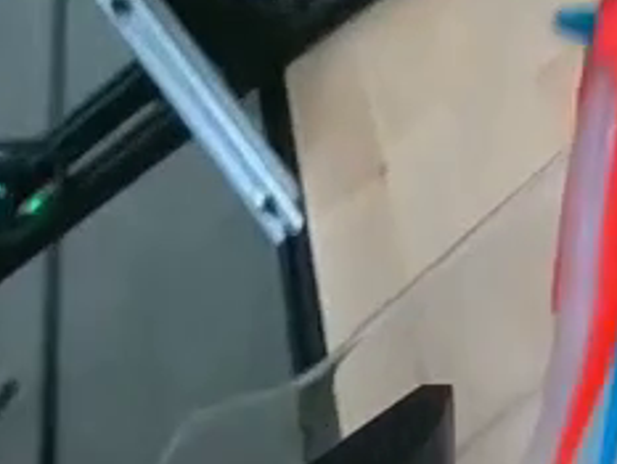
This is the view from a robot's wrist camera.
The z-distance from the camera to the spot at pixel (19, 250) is twenty-four inches.
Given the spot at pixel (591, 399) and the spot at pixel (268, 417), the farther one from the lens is the spot at pixel (268, 417).
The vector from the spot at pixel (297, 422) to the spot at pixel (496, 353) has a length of four inches.
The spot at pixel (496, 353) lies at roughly thirteen inches from the camera.
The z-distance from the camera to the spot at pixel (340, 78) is nineteen inches.
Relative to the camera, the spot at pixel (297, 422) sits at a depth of sixteen inches.
